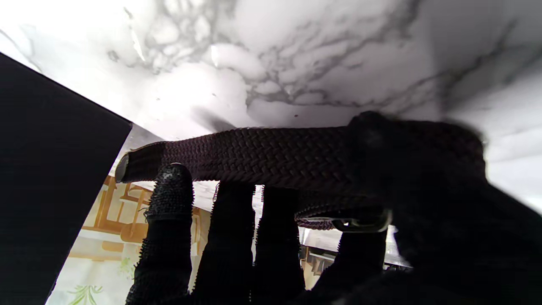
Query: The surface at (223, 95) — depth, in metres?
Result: 0.109 m.
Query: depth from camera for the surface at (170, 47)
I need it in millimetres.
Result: 87 mm.
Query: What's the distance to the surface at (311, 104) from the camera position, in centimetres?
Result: 9.9 cm.
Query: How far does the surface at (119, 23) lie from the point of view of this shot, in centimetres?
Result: 8.2 cm.
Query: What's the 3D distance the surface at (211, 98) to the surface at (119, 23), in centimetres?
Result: 4.5 cm.
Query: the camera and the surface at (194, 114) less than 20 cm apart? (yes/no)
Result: Yes.
